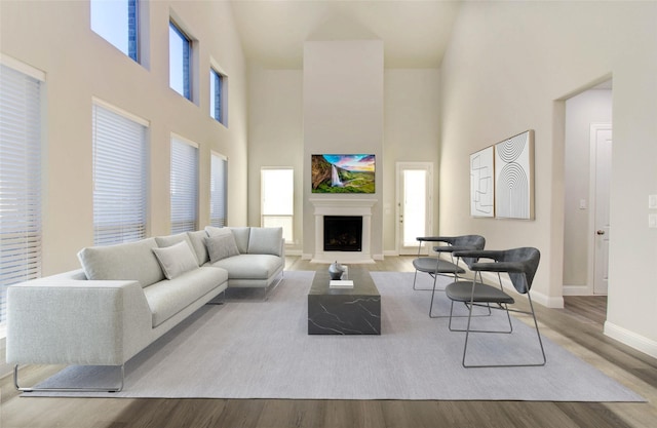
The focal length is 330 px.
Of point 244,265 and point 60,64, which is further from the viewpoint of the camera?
point 244,265

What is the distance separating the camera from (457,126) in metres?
6.71

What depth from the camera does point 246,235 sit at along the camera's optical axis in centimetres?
505

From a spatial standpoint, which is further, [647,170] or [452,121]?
[452,121]

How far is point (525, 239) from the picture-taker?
430cm

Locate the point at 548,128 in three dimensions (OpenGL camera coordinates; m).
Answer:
(2.56, 0.99, -3.82)

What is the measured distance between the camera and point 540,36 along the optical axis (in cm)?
395

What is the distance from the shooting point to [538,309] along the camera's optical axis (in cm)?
373

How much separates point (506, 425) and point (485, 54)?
5531mm

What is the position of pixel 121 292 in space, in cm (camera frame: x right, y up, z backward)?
(-127, -48, -202)

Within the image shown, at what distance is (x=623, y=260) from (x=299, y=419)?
2974mm

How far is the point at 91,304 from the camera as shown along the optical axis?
1998 millimetres

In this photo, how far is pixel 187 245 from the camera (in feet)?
12.2

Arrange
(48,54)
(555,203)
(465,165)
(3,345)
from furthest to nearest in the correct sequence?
(465,165) → (555,203) → (48,54) → (3,345)

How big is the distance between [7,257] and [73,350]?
3.28 feet

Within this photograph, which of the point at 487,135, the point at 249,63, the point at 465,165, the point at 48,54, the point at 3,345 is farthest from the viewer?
the point at 249,63

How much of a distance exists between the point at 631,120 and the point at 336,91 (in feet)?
17.9

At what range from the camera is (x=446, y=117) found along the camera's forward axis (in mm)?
7477

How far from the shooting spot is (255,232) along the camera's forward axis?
5.05 m

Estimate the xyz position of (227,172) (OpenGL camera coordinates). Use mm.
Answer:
(-2140, 869, -6945)

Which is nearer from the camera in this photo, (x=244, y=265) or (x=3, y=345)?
(x=3, y=345)

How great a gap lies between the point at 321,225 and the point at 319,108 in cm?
260

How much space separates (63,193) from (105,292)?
4.52ft
